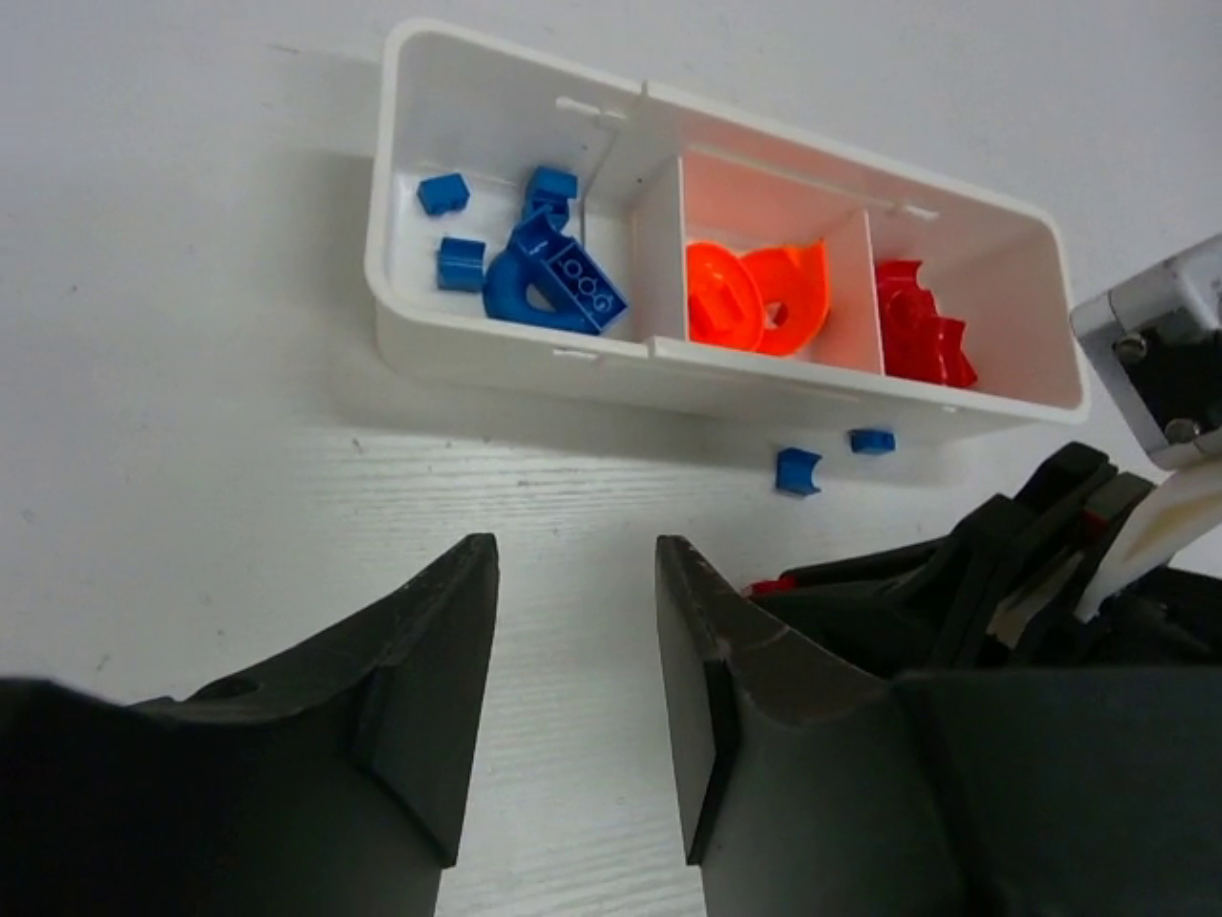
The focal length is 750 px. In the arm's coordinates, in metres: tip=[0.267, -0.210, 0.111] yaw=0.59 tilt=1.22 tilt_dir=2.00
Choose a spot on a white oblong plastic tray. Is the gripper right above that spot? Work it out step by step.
White oblong plastic tray: pixel (516, 354)
Where the gripper would land: (468, 608)
Gap right in the picture ≈ 0.000 m
Gap up in the picture ≈ 0.071 m
Picture right, in the arm's axes = (cos(yaw), sin(yaw)) = (cos(0.59), sin(0.59)) = (0.831, 0.556)
Picture up, in the arm's axes = (-sin(yaw), cos(yaw)) = (-0.556, 0.831)
Move = gap right × picture right + gap up × picture up = 0.000 × (0.831, 0.556) + 0.071 × (-0.556, 0.831) = (-0.039, 0.059) m
New position = tip + move = (0.267, -0.210) + (-0.039, 0.059) = (0.228, -0.151) m
Distance to move = √((-0.039)² + 0.059²) = 0.071 m
Lined up (within 0.02 m)? 0.071 ≥ 0.02, so no
